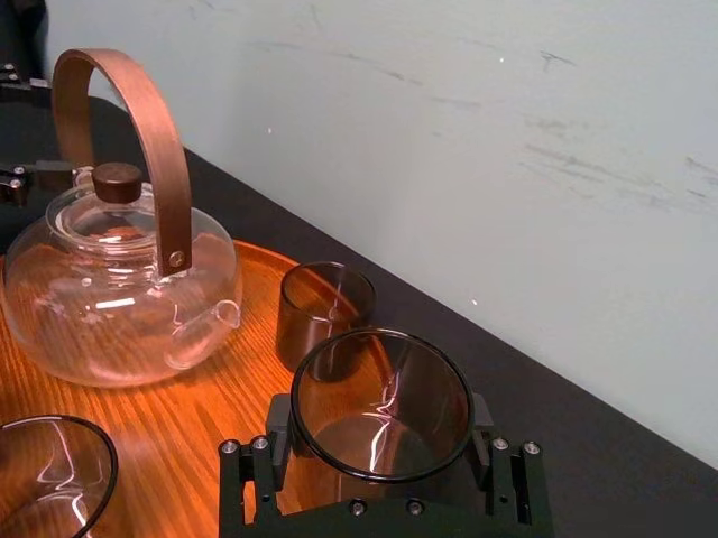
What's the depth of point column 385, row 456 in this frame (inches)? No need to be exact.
7 in

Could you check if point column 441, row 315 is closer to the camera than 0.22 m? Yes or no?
no

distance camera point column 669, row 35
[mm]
263 mm

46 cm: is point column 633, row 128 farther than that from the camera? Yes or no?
no

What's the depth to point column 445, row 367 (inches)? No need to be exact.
7 in

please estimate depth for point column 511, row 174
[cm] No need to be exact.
35 cm

